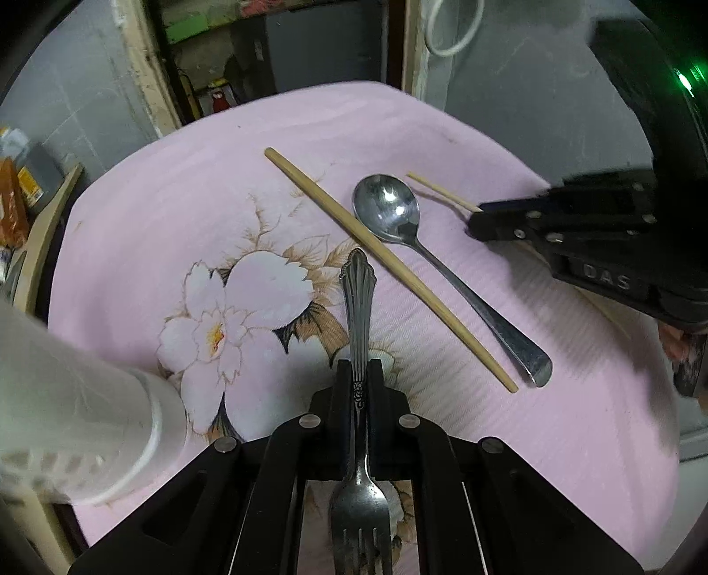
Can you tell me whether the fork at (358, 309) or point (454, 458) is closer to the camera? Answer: point (454, 458)
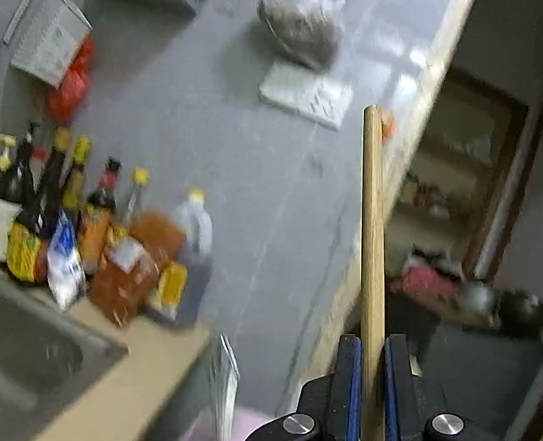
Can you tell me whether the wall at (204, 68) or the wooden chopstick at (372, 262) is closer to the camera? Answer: the wooden chopstick
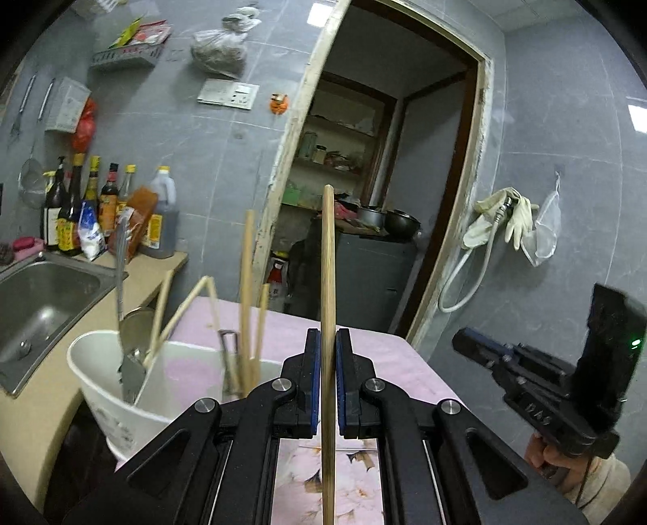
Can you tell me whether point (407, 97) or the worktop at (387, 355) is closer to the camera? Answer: the worktop at (387, 355)
